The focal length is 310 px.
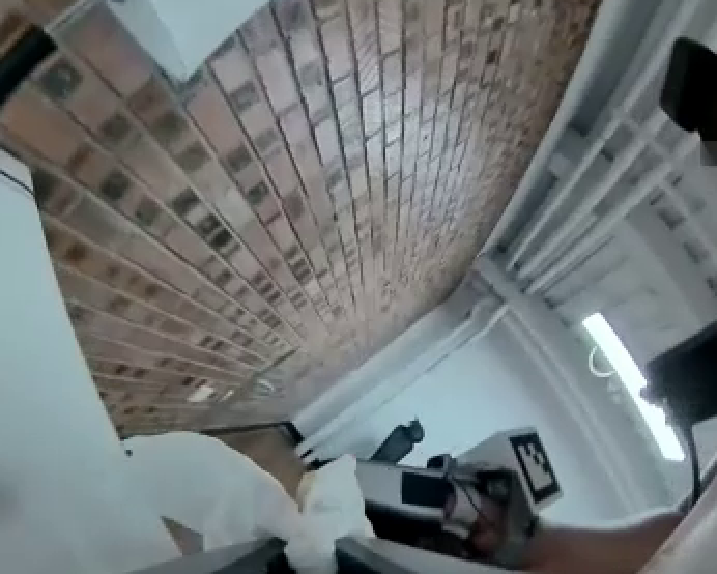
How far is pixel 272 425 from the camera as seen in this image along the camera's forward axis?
2.574m

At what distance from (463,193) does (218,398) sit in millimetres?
1414

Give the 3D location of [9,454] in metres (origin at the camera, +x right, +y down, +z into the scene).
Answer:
(-0.148, 0.060, 0.070)

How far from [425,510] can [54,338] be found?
0.264 metres

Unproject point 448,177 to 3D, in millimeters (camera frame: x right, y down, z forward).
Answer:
(334, -412, 1207)

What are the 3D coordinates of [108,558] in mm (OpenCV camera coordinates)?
(-108, 113, 75)

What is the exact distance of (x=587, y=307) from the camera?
2390mm

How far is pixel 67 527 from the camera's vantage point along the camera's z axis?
0.229 feet

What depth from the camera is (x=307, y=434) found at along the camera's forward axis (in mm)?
2823

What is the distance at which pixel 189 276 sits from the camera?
2.130 feet

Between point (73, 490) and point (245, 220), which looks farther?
point (245, 220)

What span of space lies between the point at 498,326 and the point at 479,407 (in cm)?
81.4

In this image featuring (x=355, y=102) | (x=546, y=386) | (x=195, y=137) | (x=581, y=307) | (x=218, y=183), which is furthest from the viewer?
(x=546, y=386)

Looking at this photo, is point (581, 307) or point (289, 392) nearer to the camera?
point (289, 392)

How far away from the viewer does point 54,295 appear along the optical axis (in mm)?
179

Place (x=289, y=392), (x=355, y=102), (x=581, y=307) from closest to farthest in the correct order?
(x=355, y=102) < (x=289, y=392) < (x=581, y=307)

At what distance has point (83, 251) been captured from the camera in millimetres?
413

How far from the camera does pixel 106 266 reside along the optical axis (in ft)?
1.522

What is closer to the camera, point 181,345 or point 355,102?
point 355,102

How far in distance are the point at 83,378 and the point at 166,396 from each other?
0.954 metres

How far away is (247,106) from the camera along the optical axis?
0.489 meters

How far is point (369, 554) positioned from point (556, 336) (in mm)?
2987

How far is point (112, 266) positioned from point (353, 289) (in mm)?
1015
